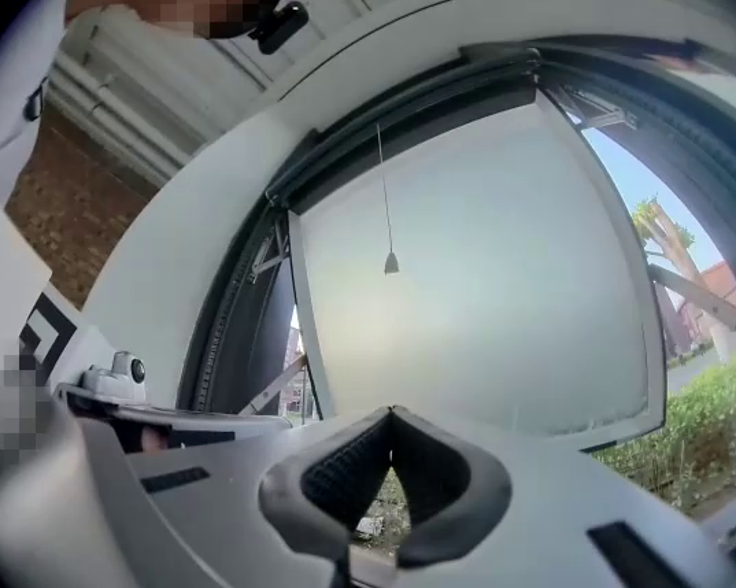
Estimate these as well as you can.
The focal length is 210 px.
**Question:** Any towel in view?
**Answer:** No.

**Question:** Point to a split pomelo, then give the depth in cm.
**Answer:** I don't see any split pomelo in this image.

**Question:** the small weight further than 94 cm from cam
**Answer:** No.

